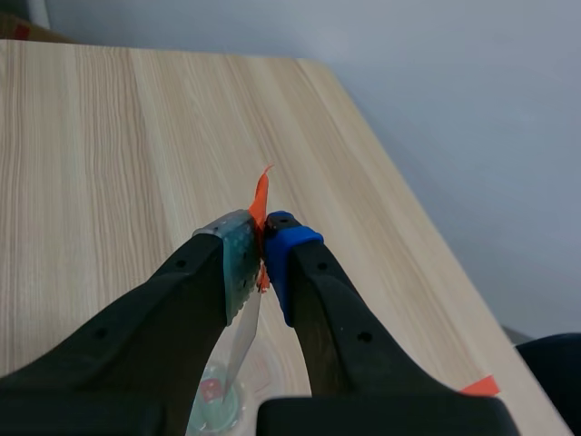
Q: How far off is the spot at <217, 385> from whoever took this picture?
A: Around 339 millimeters.
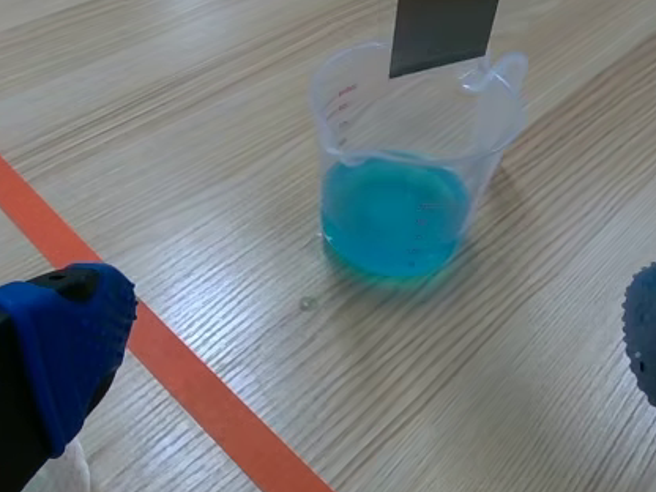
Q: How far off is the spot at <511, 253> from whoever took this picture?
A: Around 331 millimeters.
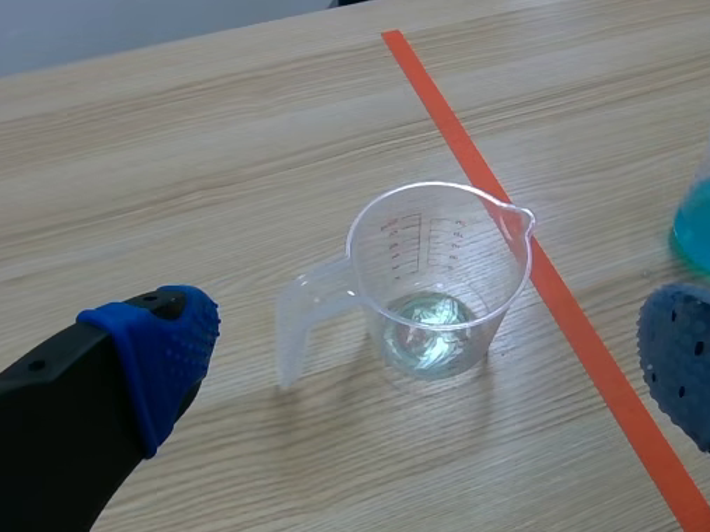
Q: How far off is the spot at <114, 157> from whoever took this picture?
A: Around 463 millimeters.
